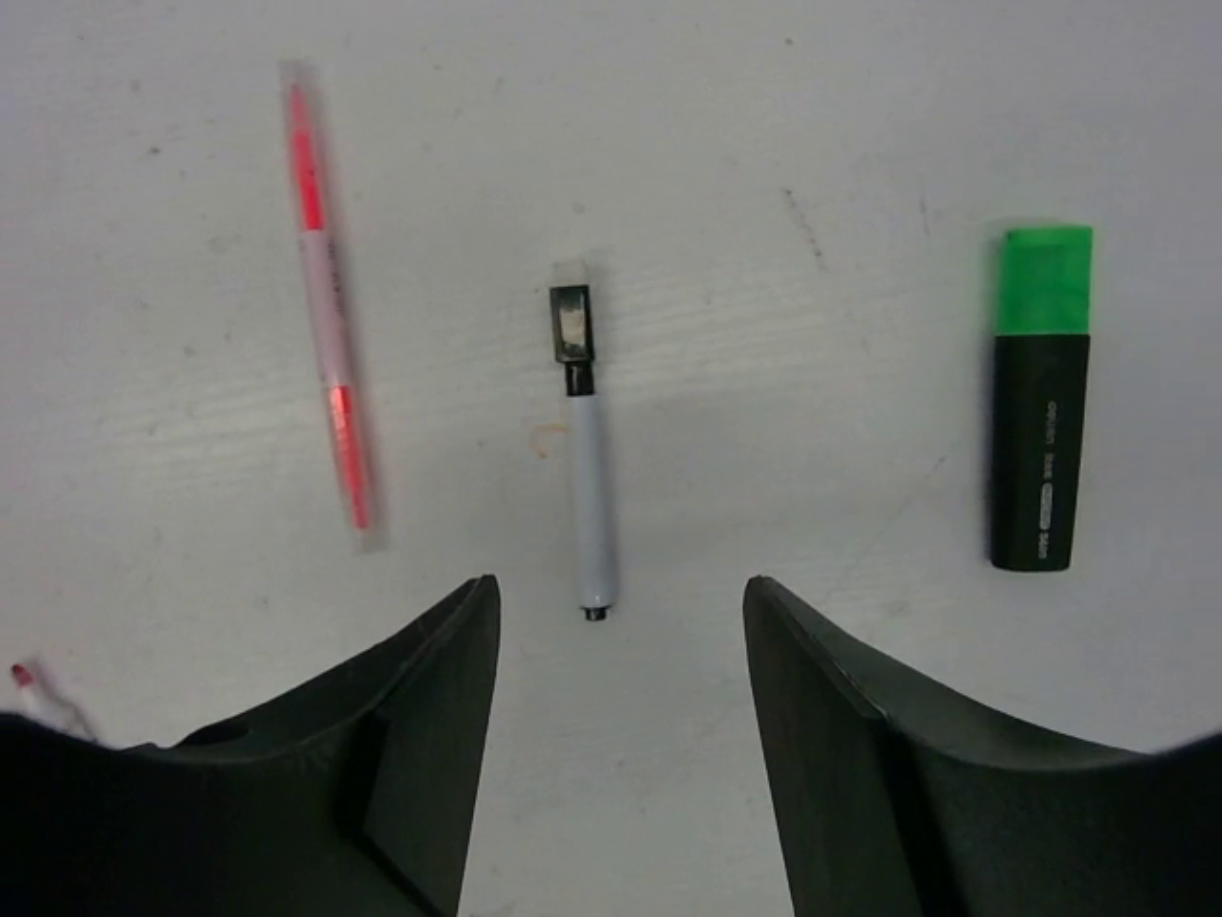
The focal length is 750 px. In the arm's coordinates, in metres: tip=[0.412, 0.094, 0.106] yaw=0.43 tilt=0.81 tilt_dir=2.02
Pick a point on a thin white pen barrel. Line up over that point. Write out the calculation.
Thin white pen barrel: pixel (587, 449)
Going straight down, the gripper lands at: (629, 506)
Gap right in the picture ≈ -0.014 m
Gap up in the picture ≈ 0.018 m
Picture right, in the arm's axes = (cos(yaw), sin(yaw)) = (cos(0.43), sin(0.43)) = (0.909, 0.417)
Picture up, in the arm's axes = (-sin(yaw), cos(yaw)) = (-0.417, 0.909)
Move = gap right × picture right + gap up × picture up = -0.014 × (0.909, 0.417) + 0.018 × (-0.417, 0.909) = (-0.020, 0.011) m
Goal = tip + move = (0.412, 0.094) + (-0.020, 0.011) = (0.392, 0.105) m
Length of the move = √((-0.020)² + 0.011²) = 0.023 m
Lined up before the move (within 0.02 m)? 0.023 ≥ 0.02, so no
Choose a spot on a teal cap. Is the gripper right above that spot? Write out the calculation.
Teal cap: pixel (1045, 258)
Going straight down, the gripper lands at: (629, 506)
Gap right in the picture ≈ 0.125 m
Gap up in the picture ≈ 0.076 m
Picture right, in the arm's axes = (cos(yaw), sin(yaw)) = (cos(0.43), sin(0.43)) = (0.909, 0.417)
Picture up, in the arm's axes = (-sin(yaw), cos(yaw)) = (-0.417, 0.909)
Move = gap right × picture right + gap up × picture up = 0.125 × (0.909, 0.417) + 0.076 × (-0.417, 0.909) = (0.082, 0.121) m
Goal = tip + move = (0.412, 0.094) + (0.082, 0.121) = (0.494, 0.215) m
Length of the move = √(0.082² + 0.121²) = 0.146 m
Lined up (within 0.02 m)? 0.146 ≥ 0.02, so no
